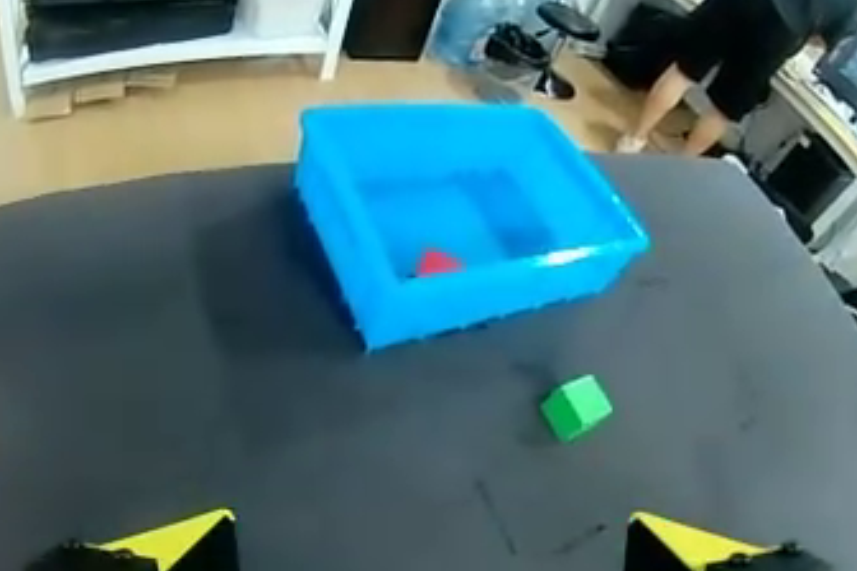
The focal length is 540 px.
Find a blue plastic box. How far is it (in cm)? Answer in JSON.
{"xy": [475, 184], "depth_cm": 46.2}
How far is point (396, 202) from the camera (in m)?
0.41
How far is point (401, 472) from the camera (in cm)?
29.7
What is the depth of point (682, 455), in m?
0.37
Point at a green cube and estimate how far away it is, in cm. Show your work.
Pixel: (577, 404)
Opposite edges: (551, 424), (602, 390)
Size in the image = sqrt((602 - 551)^2 + (424 - 390)^2) = 61 px
Physical size: about 4.0 cm
Distance from the camera = focal length * physical size / size in the image = 540 * 4.0 / 61 = 35.4 cm
